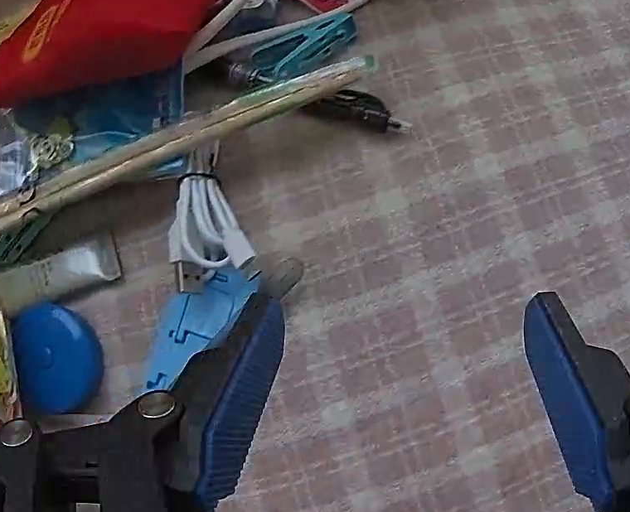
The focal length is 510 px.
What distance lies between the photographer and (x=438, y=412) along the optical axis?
0.187 m

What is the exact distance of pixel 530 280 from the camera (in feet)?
0.638

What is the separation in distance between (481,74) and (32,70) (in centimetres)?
19.8

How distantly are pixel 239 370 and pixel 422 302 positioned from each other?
118mm

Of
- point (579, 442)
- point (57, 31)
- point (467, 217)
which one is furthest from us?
point (467, 217)

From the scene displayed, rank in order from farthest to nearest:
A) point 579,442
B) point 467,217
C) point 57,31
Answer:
point 467,217 > point 57,31 > point 579,442

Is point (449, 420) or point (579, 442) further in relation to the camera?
point (449, 420)

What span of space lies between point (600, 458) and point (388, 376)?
129 mm

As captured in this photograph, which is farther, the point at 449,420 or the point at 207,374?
the point at 449,420

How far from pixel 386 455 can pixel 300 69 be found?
0.537ft

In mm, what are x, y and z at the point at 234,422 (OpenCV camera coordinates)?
(-15, 30, 87)

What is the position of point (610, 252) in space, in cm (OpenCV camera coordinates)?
(12.5, 0.2, 19.3)

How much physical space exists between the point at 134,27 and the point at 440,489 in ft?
0.666

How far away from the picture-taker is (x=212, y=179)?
8.06 inches

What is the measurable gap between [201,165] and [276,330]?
10.9cm

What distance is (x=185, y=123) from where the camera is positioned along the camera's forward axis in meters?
0.194

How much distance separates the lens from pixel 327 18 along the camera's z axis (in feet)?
0.729

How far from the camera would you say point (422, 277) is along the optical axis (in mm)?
199

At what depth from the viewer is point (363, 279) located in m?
0.202

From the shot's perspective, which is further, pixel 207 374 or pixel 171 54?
pixel 171 54

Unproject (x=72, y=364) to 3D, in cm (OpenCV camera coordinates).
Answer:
(-10.1, 4.8, 19.2)

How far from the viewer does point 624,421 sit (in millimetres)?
68

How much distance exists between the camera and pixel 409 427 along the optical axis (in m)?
0.187
